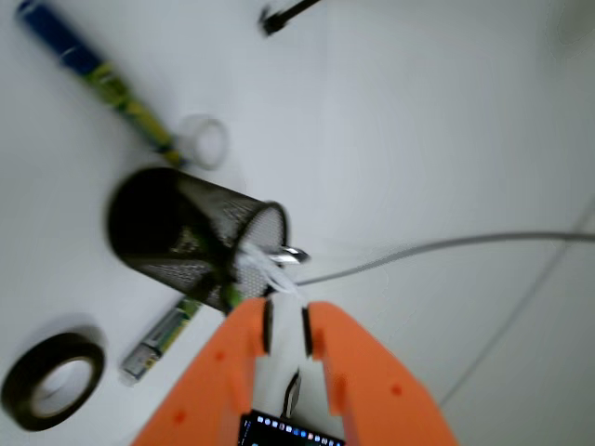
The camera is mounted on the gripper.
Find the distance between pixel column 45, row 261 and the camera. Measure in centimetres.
approximately 19.5cm
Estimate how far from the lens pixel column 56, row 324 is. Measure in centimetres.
approximately 21.3cm
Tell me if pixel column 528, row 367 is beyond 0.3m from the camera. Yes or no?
yes
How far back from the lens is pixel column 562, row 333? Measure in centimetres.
approximately 59.5cm
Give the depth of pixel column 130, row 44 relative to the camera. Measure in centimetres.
approximately 21.4cm
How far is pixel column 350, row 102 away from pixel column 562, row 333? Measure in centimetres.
approximately 58.1cm
